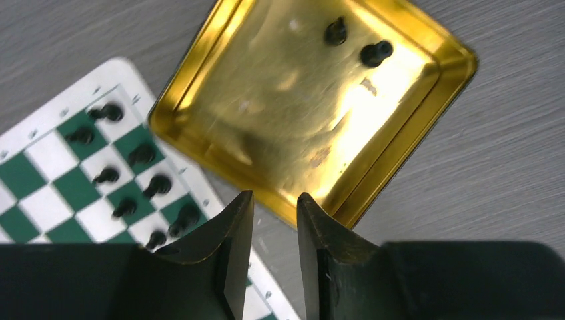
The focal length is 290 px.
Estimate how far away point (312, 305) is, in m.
0.084
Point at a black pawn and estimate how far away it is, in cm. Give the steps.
Location: (189, 215)
Edge pixels: (172, 236), (195, 207)
Apparent size = sqrt((195 - 172)^2 + (236 - 207)^2) = 37 px
Real size ≈ 3.4 cm
Distance = focal length * real size / apparent size = 290 * 3.4 / 37 = 26.6 cm
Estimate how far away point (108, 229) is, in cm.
27.7
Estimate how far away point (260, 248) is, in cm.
27.7
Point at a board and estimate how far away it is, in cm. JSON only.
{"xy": [57, 207], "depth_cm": 27.3}
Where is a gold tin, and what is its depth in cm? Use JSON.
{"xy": [300, 121], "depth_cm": 24.9}
